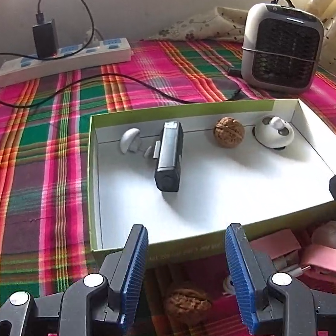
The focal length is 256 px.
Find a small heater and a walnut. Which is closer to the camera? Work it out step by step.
Small heater: at (283, 51), depth ≈ 31.7 cm
Walnut: at (228, 131), depth ≈ 24.3 cm
Comparison: 24.3 < 31.7
Closer: walnut
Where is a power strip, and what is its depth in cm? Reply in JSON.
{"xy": [64, 63], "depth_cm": 37.8}
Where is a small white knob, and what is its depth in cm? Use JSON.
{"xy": [130, 141], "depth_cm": 22.7}
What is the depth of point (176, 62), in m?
0.43
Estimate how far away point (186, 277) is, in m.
0.16
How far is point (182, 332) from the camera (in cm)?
13.5
